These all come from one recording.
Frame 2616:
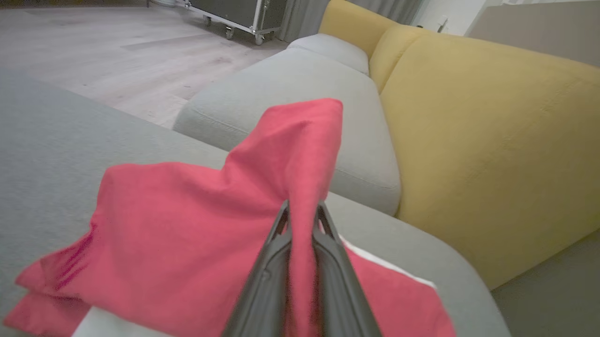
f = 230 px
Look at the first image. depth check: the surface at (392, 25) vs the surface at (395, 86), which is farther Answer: surface at (392, 25)
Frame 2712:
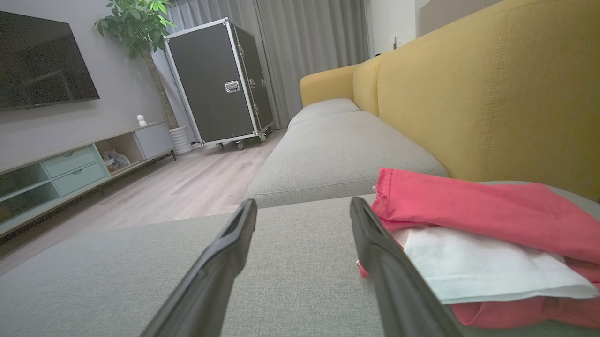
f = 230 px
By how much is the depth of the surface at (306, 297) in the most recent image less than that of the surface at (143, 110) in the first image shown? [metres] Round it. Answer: 0.74
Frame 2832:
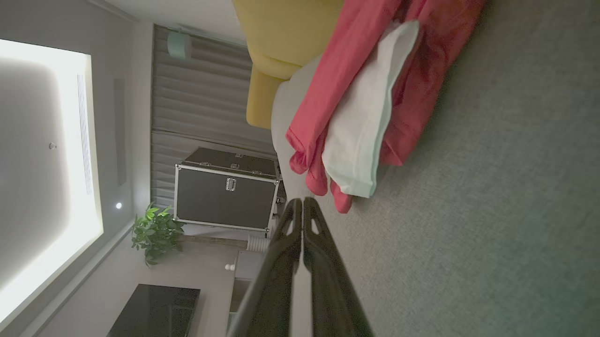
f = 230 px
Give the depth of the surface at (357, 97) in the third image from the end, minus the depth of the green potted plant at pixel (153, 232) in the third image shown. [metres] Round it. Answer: -2.13
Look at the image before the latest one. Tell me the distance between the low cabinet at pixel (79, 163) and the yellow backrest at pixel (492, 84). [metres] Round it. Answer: 2.54
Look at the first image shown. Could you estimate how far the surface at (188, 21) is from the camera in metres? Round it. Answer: 2.28
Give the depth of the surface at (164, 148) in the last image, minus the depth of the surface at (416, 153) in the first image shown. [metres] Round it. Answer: 2.93
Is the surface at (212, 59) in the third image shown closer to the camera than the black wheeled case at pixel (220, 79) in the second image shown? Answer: no
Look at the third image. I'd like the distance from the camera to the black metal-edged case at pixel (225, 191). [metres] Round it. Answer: 2.72
